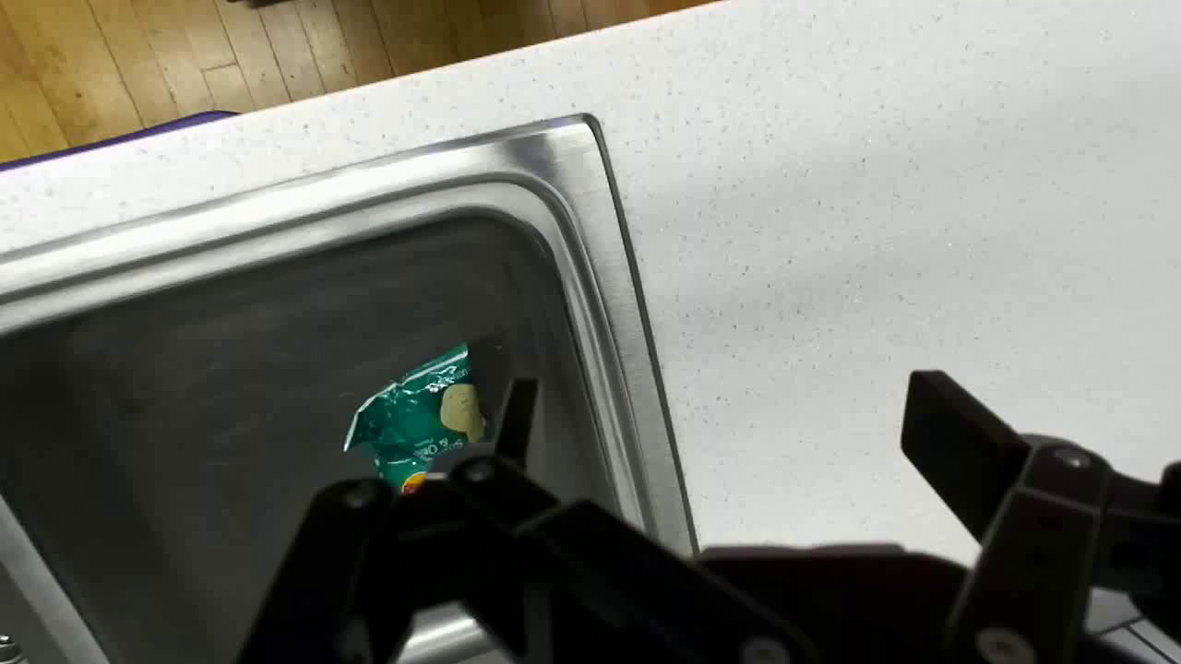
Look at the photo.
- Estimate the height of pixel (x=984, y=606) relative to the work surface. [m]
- Roughly 0.366m.
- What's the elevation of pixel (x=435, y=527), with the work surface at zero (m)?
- Roughly 0.321m.
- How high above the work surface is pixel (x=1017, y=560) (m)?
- Roughly 0.360m.
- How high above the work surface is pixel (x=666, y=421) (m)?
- Roughly 0.000m.
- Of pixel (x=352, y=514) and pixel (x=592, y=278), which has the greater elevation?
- Pixel (x=352, y=514).
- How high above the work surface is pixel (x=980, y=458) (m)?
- Roughly 0.320m.
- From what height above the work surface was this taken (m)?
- Roughly 0.417m.
